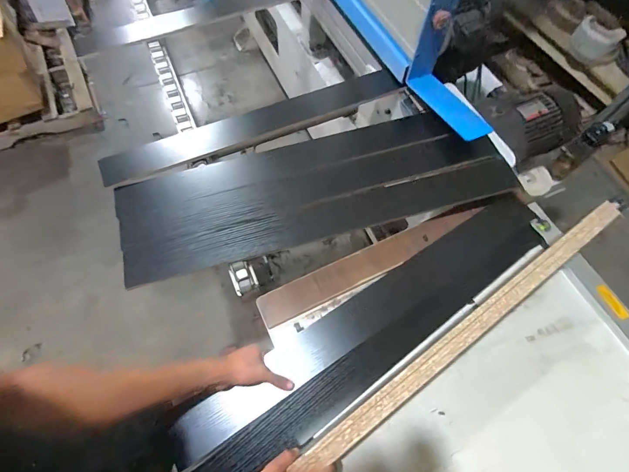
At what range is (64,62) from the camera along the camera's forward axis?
2.034 m

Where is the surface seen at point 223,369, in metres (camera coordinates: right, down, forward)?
(-0.149, 0.217, 0.554)

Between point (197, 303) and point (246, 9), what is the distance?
1.121 metres

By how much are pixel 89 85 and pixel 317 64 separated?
4.872 ft

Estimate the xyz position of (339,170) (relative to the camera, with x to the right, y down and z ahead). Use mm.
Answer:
(58, -152, 790)

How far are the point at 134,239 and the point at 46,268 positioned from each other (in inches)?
52.67

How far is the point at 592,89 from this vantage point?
6.003 ft

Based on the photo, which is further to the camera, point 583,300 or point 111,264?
point 111,264

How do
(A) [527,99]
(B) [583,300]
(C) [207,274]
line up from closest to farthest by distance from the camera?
1. (B) [583,300]
2. (A) [527,99]
3. (C) [207,274]

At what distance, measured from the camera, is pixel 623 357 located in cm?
66.9

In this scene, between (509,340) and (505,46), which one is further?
(505,46)

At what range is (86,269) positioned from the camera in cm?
168.6

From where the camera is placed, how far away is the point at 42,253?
1.682m

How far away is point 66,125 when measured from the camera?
1810mm

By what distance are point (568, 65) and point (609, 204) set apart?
5.456 feet

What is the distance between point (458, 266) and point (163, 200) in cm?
66.0

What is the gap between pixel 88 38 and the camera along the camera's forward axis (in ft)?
6.939

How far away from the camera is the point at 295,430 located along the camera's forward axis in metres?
0.622

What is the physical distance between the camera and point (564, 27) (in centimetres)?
177.0

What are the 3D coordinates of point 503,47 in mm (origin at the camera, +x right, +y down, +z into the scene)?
(1109, -1104, 1991)

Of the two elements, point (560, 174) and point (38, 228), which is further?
point (38, 228)

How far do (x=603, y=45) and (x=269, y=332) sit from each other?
211.2 cm

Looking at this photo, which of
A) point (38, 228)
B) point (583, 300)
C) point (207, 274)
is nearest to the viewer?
point (583, 300)
